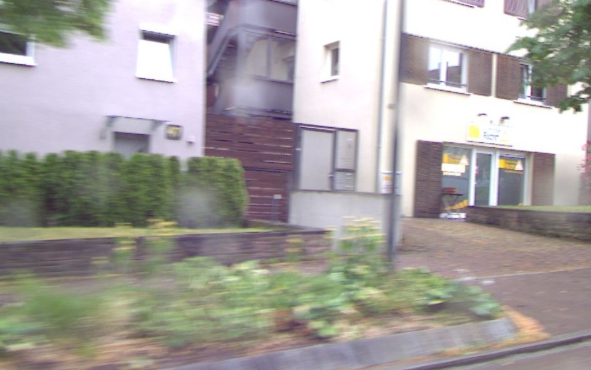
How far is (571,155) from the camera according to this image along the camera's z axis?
864 inches

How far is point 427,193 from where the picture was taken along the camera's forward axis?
18585 mm

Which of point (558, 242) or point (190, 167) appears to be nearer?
point (190, 167)

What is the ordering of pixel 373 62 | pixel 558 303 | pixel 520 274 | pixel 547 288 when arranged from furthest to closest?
pixel 373 62, pixel 520 274, pixel 547 288, pixel 558 303

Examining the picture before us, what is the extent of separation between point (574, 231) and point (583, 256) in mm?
3704

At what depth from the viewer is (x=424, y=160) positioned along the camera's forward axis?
1845 cm

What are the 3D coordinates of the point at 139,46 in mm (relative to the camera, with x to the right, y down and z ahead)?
(-3655, -3111, 14306)

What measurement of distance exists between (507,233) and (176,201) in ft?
24.4

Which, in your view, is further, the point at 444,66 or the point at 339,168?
the point at 444,66

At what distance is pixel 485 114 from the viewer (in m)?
19.8

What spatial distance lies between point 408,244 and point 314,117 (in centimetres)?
817

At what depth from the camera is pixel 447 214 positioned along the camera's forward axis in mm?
17795

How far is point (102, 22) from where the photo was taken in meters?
6.67

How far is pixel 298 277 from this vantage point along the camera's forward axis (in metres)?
6.05

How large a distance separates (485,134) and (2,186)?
46.9ft

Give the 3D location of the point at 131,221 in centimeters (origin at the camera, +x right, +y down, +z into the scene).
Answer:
(-303, 65, 1126)

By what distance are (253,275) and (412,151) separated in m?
13.0

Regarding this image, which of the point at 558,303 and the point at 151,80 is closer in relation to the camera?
the point at 558,303

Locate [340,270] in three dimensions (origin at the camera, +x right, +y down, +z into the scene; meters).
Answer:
(0.46, 0.85, 6.45)

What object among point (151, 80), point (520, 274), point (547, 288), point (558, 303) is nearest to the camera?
point (558, 303)

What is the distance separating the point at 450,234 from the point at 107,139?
7.69 metres

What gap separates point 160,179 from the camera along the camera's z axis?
11.5 metres

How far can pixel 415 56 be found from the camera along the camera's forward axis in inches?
721
